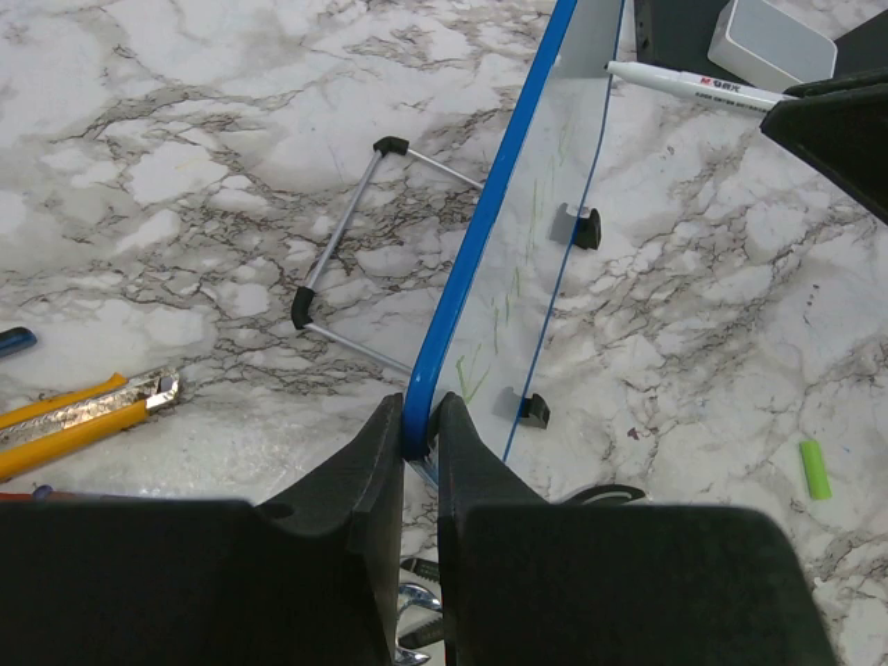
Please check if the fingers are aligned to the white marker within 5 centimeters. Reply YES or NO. NO
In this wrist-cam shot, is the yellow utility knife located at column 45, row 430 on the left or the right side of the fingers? Left
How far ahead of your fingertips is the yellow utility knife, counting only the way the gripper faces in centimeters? 6 centimeters
